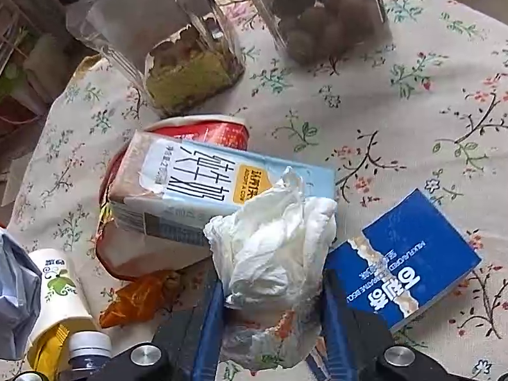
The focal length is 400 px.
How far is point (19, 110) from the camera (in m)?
1.09
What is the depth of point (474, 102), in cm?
23.5
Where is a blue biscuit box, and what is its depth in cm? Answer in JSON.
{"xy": [408, 256], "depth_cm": 19.1}
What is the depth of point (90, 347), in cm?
22.5
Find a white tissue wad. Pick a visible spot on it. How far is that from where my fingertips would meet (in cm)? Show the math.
Where the fingertips would meet: pixel (278, 294), depth ~ 12.9 cm
White tissue wad: pixel (269, 251), depth ~ 10.6 cm
Forward = object depth - fingertip depth = 10.6 - 12.9 = -2.3 cm
Right of the fingertips ~ -0.3 cm
Down from the fingertips ~ -1.9 cm
Straight-line distance = sqrt(forward**2 + right**2 + down**2) = sqrt((-2.3)**2 + (-0.3)**2 + (-1.9)**2) = 3.0 cm
